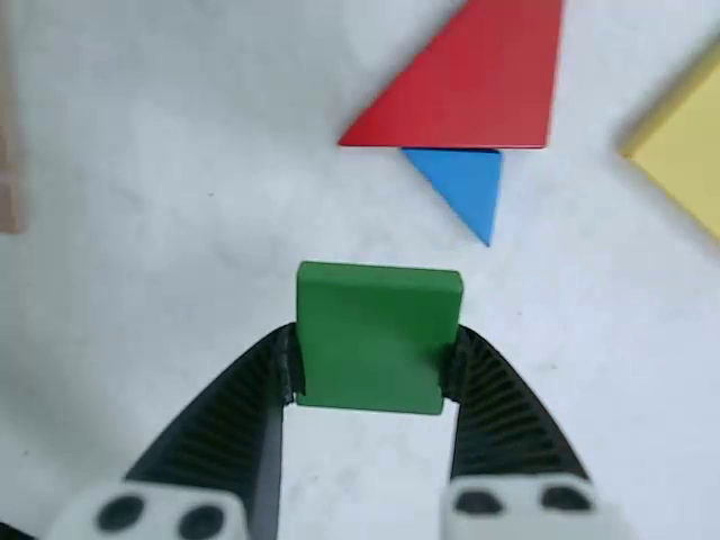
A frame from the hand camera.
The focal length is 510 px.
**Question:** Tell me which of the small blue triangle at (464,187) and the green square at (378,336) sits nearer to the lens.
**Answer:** The green square, I think.

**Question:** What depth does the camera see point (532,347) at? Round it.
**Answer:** It's about 21 cm away.

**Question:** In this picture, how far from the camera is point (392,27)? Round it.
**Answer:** 15 cm or so.

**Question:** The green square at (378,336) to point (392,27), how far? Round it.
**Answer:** 9 cm

